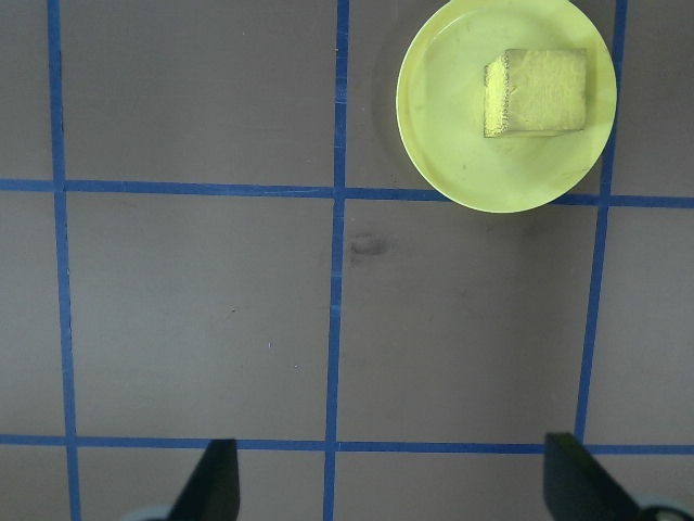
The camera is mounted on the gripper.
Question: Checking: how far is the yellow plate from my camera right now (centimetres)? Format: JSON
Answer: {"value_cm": 44.1}

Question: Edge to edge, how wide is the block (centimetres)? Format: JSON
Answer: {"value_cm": 7.8}

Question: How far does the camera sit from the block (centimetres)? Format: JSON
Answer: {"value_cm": 38.0}

